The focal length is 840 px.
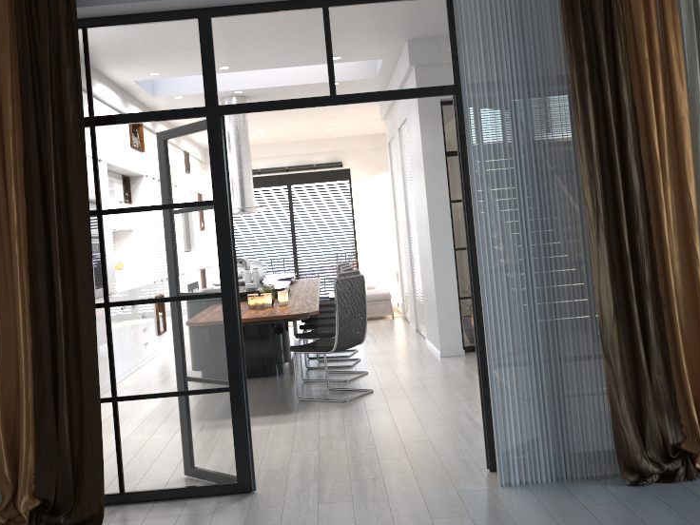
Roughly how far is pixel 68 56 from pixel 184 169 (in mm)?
855

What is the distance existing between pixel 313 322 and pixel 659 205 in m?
5.27

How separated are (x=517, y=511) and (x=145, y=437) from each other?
79.5 inches

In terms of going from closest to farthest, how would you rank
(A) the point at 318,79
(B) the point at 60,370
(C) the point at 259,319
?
(B) the point at 60,370 < (A) the point at 318,79 < (C) the point at 259,319

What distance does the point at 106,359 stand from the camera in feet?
15.3

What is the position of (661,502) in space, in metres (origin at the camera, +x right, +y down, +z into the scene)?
(1.45, 1.11, 4.05)

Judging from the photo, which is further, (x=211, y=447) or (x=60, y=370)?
(x=211, y=447)

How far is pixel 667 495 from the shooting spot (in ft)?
13.6

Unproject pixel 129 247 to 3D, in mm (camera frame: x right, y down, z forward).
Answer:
(-1224, -82, 4650)

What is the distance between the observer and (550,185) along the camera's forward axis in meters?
4.43

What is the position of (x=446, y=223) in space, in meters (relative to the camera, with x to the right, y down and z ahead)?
(1.01, -0.41, 8.89)

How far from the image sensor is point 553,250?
4449mm

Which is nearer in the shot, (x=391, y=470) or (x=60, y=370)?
(x=60, y=370)

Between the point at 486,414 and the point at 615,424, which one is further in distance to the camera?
the point at 486,414

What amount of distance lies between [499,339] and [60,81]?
8.71ft

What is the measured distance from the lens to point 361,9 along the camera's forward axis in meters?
4.65

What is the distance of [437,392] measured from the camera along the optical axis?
23.3 ft

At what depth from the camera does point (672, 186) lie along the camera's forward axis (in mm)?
4430

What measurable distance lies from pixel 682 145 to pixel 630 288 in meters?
0.79

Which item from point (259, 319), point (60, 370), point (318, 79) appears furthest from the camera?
point (259, 319)

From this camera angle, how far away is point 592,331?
4.46m

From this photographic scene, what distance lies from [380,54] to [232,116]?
6.78 metres

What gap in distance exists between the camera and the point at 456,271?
909cm
